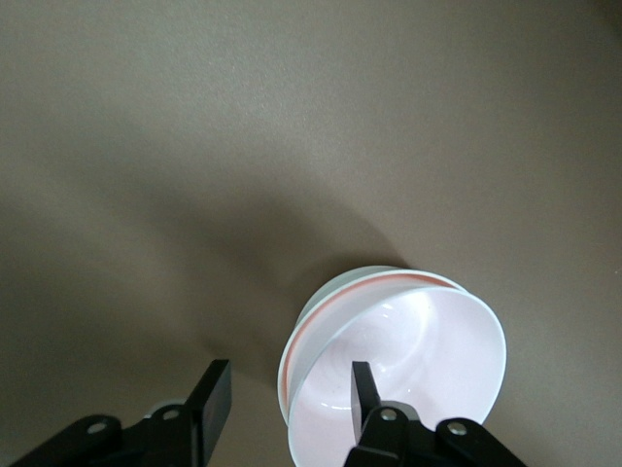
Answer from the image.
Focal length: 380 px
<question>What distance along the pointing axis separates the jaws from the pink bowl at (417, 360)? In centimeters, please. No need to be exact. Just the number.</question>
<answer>6</answer>
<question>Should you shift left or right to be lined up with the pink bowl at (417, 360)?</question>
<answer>right</answer>
